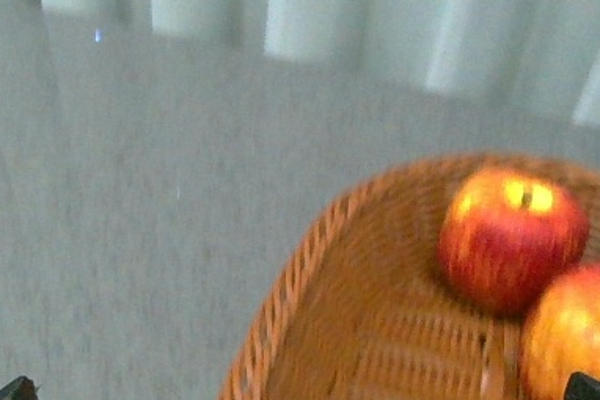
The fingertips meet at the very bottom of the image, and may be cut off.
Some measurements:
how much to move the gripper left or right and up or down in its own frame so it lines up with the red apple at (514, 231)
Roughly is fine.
right 12 cm, down 7 cm
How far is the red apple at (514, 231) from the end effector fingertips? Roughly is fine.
about 23 cm
